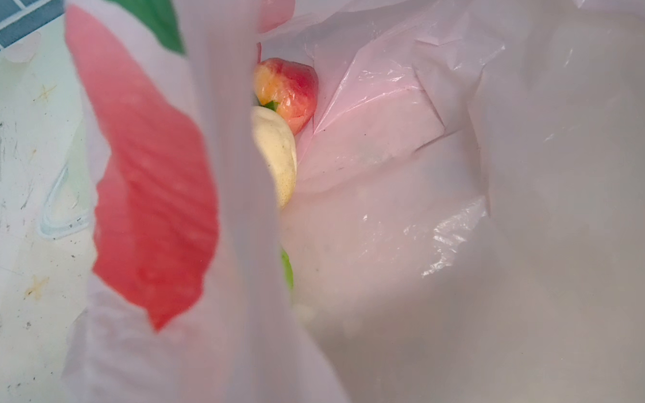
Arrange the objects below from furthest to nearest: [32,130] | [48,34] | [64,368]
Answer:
[48,34]
[32,130]
[64,368]

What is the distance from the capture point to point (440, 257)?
0.753 feet

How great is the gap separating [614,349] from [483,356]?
69mm

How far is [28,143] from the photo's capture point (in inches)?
11.71

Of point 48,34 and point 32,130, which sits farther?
point 48,34

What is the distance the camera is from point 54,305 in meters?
0.231

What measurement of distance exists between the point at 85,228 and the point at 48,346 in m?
0.093

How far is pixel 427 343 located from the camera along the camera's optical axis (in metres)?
0.212

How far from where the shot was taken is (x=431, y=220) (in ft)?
0.779

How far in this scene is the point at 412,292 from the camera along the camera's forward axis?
0.729 ft

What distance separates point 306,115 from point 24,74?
363 millimetres

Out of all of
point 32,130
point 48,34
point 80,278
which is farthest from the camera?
point 48,34

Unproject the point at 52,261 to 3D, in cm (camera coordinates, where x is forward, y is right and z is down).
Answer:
(24.6, -23.5, 4.9)

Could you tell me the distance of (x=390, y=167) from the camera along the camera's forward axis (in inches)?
9.95

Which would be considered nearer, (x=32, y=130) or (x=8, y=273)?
(x=8, y=273)

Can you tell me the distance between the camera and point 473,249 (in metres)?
0.231

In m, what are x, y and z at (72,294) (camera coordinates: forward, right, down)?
(0.234, -0.205, 0.072)

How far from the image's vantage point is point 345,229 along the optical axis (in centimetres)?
23.7

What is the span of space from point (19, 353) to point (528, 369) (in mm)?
359

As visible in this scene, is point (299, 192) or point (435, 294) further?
point (299, 192)

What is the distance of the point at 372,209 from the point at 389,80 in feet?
0.324

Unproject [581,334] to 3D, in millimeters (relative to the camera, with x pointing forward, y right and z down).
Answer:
(214, 149, 73)

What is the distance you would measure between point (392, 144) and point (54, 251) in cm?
29.8
